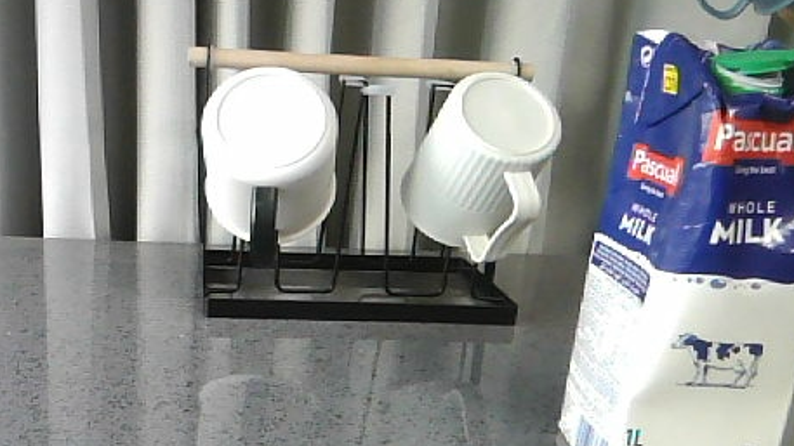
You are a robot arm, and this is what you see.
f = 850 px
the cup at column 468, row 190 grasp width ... 8 centimeters.
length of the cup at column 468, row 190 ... 12 centimeters.
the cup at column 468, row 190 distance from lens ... 55 centimeters.
